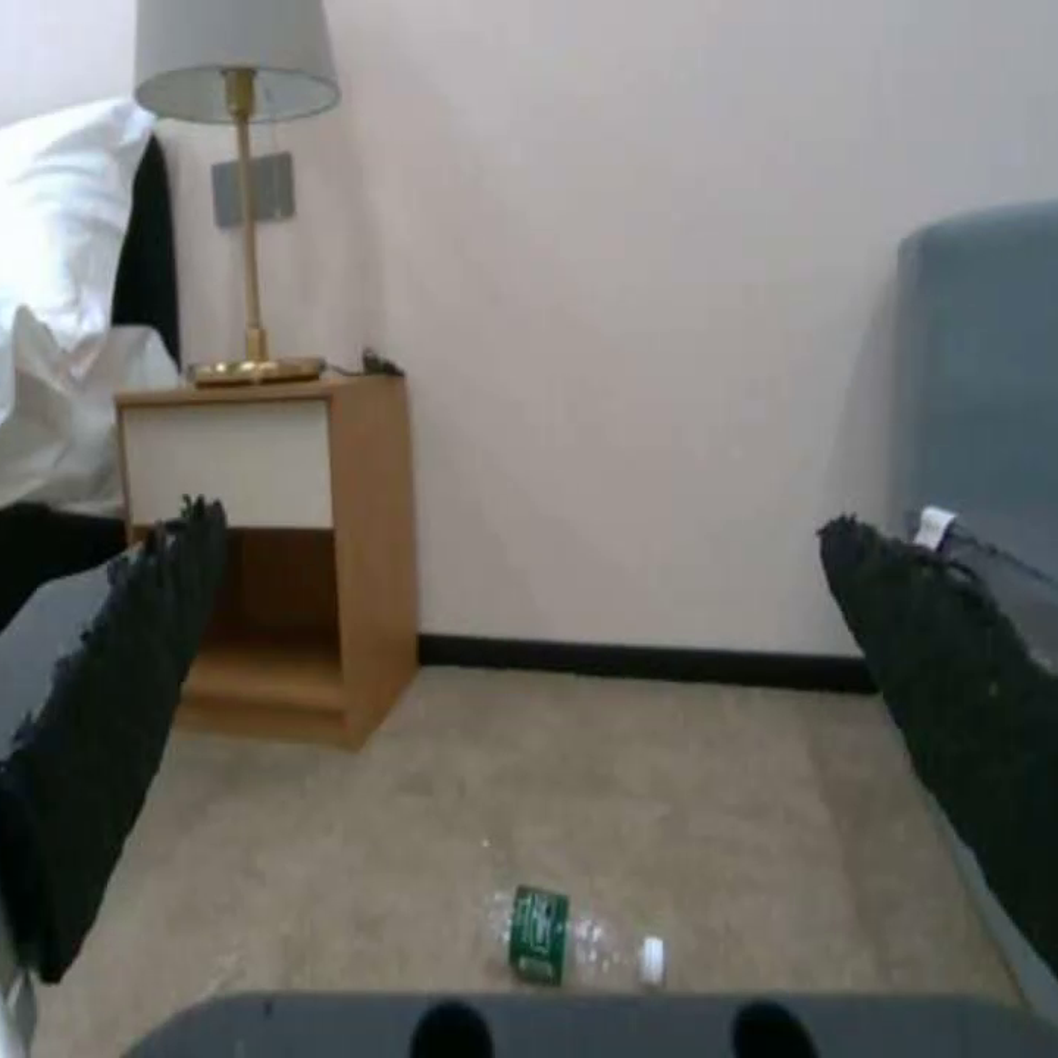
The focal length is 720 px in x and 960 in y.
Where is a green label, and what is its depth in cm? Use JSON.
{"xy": [541, 913], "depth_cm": 70.9}
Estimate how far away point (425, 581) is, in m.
1.407
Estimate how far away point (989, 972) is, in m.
0.688
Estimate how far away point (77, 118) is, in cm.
133.0
